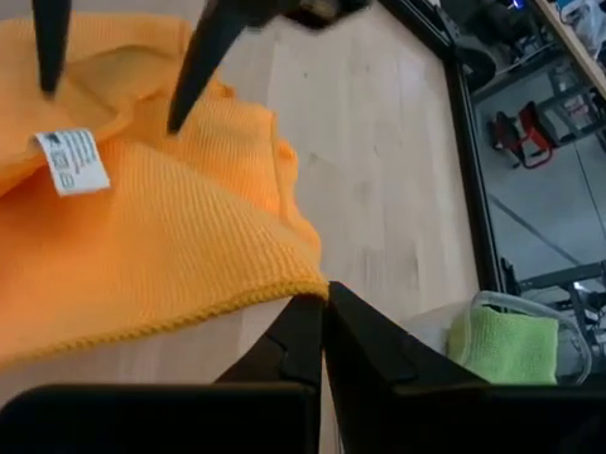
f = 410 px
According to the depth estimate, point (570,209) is 3.9 m from the camera.
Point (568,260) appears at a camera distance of 3.4 m.
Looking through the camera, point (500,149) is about 3.2 m away.
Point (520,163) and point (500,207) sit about 0.8 m from each other.
